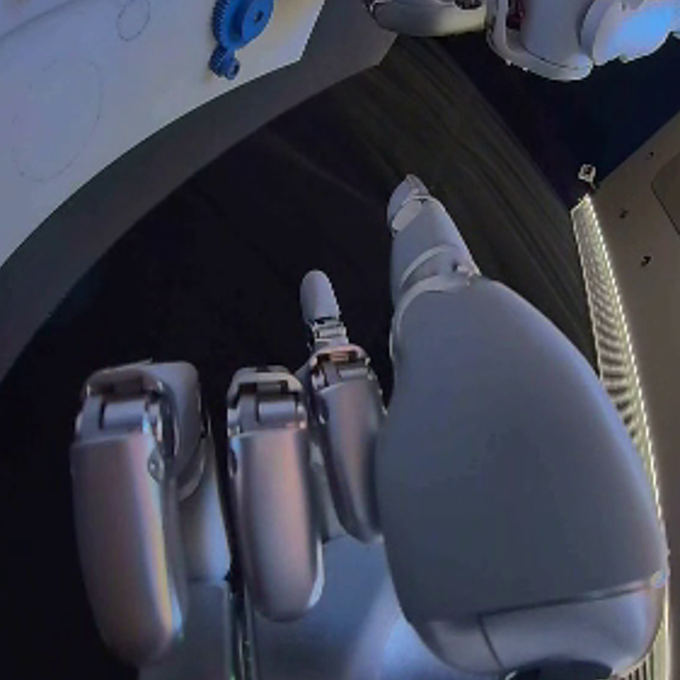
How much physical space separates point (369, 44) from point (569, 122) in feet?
8.339

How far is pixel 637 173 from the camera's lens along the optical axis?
1.662 m

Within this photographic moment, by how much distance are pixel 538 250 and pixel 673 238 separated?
879 millimetres

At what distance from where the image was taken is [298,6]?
262mm

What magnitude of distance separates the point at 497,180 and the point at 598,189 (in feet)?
4.691

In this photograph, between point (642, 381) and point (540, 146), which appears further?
point (540, 146)

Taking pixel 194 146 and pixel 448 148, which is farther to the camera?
pixel 448 148

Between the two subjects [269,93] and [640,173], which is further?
[640,173]

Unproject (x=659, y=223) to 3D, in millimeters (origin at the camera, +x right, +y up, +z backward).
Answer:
(1904, 587, -1287)

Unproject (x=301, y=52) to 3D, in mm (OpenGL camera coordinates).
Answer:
(-58, 272, -334)

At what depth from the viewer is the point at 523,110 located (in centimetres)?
214.3

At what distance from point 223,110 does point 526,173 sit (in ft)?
7.724

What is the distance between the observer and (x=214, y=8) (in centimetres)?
18.2

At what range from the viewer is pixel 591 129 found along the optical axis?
1.933m

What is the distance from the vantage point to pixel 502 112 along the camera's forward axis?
7.341ft

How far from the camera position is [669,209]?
4.090ft

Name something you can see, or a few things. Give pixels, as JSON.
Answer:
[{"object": "board", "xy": [56, 25]}]

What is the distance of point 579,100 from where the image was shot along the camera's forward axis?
1.875m
